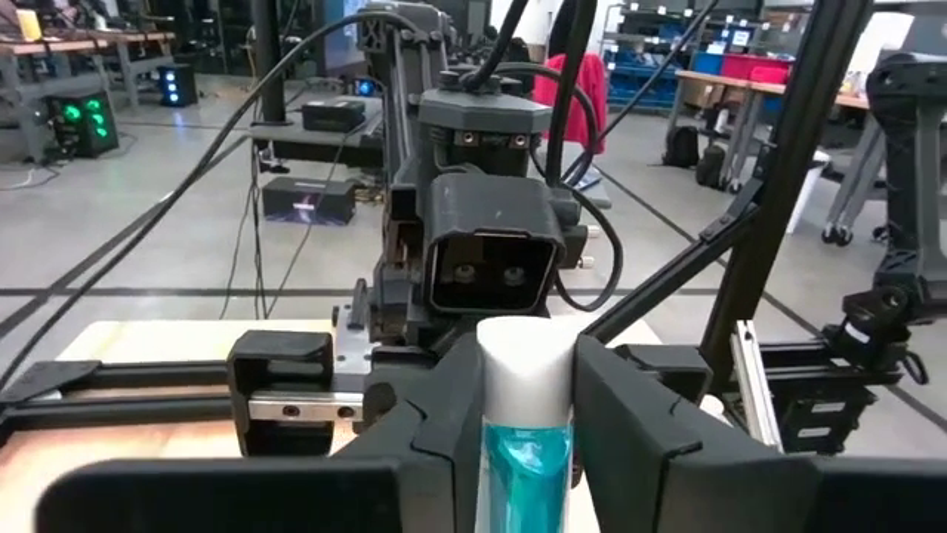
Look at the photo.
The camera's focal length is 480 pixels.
camera to the white cap at pixel (527, 373) distance pls
Options: 0.273 meters | 0.094 meters | 0.160 meters
Answer:
0.094 meters
